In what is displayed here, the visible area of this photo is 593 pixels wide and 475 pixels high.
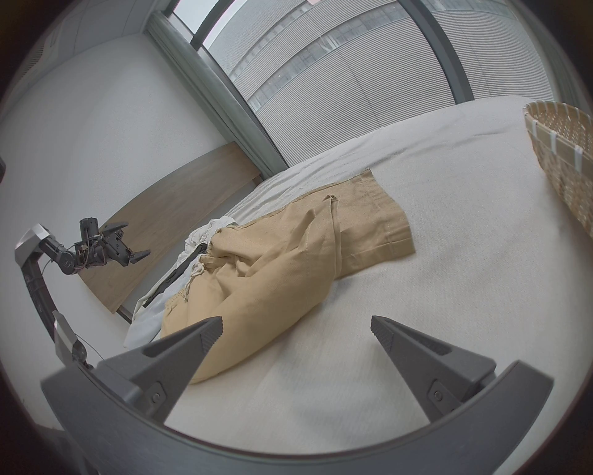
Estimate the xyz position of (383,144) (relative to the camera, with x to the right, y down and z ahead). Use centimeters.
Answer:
(27.2, -28.9, 41.7)

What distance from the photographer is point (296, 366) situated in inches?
4.06

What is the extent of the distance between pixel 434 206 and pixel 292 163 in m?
1.369

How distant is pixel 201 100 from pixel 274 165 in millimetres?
925

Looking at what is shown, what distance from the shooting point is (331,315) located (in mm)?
124

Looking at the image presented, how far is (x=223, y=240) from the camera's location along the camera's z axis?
0.343 metres

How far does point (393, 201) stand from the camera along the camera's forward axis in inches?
7.32

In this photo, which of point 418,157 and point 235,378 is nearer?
point 235,378

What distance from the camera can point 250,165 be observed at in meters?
1.341

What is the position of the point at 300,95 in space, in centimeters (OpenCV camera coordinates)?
(3.9, -103.3, 92.8)

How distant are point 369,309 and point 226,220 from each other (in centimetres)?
62.1

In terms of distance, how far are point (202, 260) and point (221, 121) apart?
1344mm

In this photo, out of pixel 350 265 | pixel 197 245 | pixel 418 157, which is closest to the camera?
pixel 350 265

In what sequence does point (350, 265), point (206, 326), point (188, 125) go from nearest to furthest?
point (206, 326)
point (350, 265)
point (188, 125)

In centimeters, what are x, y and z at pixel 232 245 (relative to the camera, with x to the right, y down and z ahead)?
(-12.3, 1.4, 30.2)

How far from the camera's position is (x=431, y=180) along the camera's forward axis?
0.173 meters

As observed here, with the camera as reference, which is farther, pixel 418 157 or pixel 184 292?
pixel 184 292

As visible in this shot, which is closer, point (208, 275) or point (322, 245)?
point (322, 245)

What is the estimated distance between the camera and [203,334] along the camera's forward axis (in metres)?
0.066

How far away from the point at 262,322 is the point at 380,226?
133 millimetres

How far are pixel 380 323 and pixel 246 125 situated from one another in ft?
4.719

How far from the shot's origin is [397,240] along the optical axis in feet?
0.416

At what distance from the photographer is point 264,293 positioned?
4.18 inches
